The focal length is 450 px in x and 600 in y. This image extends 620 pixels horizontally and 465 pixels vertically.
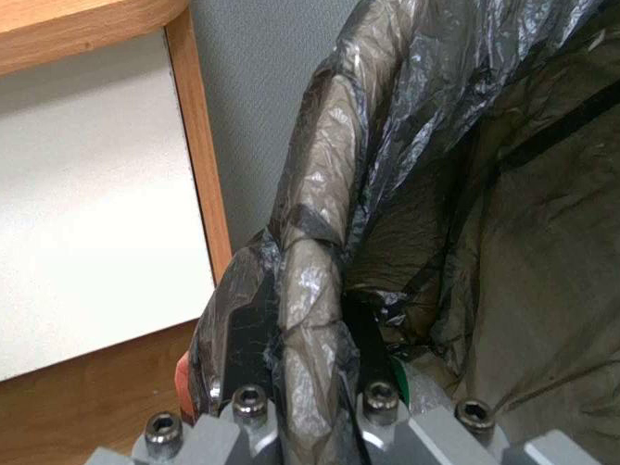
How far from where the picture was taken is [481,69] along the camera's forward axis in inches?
6.13

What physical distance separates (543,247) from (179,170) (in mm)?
180

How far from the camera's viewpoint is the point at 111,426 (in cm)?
47.4

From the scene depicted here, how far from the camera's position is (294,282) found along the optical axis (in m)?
0.115

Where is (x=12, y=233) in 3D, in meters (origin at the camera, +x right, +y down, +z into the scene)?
(-0.147, 0.000, 0.209)

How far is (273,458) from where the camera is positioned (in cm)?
9.7

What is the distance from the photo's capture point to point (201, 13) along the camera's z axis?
1.665 feet

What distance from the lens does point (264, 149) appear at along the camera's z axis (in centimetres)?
62.3

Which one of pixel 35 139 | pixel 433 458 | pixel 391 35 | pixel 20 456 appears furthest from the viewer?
pixel 20 456

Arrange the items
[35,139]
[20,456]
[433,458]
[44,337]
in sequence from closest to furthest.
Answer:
[433,458]
[35,139]
[44,337]
[20,456]

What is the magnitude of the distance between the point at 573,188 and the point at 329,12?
36.2cm

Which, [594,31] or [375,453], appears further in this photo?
[594,31]

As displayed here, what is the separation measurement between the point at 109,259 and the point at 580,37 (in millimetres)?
223

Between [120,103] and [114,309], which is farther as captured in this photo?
[114,309]

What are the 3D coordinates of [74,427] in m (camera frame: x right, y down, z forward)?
(-0.261, 0.163, 0.473)

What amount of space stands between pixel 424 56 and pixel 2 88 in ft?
0.507

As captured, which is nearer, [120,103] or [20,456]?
[120,103]

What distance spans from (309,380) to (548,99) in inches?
6.25

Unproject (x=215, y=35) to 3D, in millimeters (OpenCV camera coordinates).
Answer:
(-110, -170, 523)

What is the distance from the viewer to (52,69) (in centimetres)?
16.7

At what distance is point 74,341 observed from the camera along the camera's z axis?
10.60 inches

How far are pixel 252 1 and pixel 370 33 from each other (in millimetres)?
413

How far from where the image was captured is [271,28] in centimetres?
53.2
